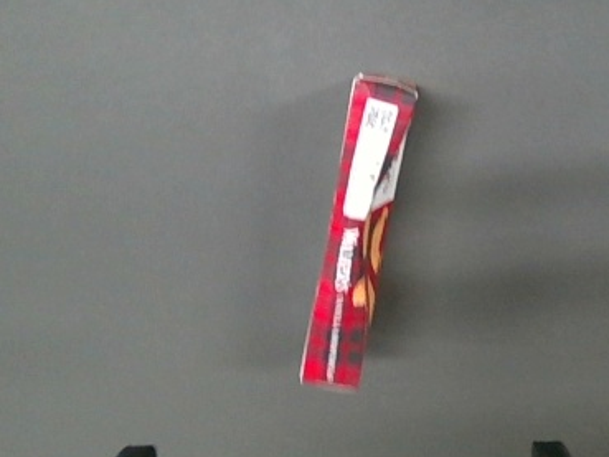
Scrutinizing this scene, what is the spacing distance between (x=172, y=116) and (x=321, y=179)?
12.5cm

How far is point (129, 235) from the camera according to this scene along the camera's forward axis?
0.55 meters

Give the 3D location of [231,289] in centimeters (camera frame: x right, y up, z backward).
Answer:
(-6.0, -5.2, -55.0)

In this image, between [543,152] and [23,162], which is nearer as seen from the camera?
[543,152]

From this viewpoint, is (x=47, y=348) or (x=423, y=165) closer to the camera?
(x=423, y=165)

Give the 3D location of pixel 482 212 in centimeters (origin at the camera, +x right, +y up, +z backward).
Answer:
(14.3, 1.3, -50.1)

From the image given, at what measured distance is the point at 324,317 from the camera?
0.44m

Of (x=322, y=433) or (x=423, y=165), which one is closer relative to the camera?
(x=423, y=165)

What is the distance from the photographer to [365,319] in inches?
17.37

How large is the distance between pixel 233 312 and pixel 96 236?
128mm

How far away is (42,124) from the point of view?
0.54 metres

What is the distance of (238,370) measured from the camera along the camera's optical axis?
56.8 centimetres

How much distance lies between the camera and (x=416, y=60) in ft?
1.57

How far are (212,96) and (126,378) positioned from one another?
0.26m

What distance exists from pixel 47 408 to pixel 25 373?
0.122 ft

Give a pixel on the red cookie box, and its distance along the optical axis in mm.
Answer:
(358, 230), 411 mm

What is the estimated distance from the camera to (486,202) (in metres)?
0.50

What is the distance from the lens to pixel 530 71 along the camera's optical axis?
0.47 m
